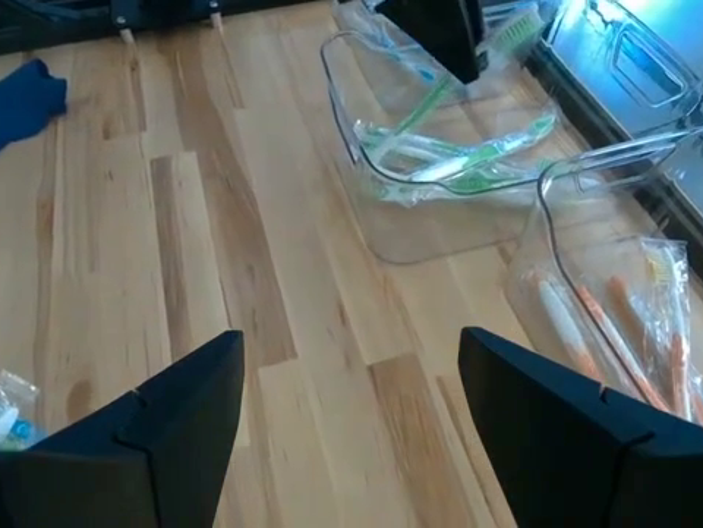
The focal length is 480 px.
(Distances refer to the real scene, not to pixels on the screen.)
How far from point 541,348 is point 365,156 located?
215mm

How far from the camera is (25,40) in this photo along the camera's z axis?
20.34 inches

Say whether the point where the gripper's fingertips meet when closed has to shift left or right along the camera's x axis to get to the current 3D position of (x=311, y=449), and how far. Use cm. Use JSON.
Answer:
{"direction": "left", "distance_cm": 2.8}

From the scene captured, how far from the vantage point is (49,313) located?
34.5 centimetres

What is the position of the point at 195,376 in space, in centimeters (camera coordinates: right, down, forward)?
(-2.6, 1.9, 7.7)

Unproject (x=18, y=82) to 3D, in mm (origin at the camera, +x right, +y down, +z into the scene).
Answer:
(-326, -177, 436)

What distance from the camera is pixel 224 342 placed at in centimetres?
9.5

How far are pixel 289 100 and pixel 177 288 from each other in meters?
0.237

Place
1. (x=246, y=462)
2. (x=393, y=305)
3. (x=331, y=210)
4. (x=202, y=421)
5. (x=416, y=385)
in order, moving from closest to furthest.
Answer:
(x=202, y=421) < (x=246, y=462) < (x=416, y=385) < (x=393, y=305) < (x=331, y=210)

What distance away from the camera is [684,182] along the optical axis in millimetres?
419

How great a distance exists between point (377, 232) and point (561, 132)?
22.0cm

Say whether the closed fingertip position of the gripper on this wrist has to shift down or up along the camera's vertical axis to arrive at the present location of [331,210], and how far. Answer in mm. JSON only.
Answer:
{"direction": "up", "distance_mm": 65}

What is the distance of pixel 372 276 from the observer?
1.235 feet

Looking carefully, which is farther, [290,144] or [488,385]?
[290,144]

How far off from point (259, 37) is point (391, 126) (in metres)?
0.211

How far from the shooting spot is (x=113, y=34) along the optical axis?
54.2 centimetres

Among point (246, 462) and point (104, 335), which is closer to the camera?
point (246, 462)

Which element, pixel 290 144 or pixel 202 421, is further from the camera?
pixel 290 144

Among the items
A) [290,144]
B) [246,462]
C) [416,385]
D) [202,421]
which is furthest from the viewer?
[290,144]

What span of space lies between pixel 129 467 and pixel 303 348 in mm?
293

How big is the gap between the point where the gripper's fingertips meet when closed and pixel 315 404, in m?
0.225

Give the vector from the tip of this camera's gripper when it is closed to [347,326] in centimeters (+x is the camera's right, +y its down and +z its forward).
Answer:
(-0.5, 2.8, 24.3)

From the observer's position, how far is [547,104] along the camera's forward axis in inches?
19.39

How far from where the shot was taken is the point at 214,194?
0.416 meters

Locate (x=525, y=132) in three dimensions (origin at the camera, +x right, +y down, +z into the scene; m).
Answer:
(0.161, -0.123, 0.456)

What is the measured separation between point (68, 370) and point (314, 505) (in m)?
0.196

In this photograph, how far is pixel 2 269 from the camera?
36.4 cm
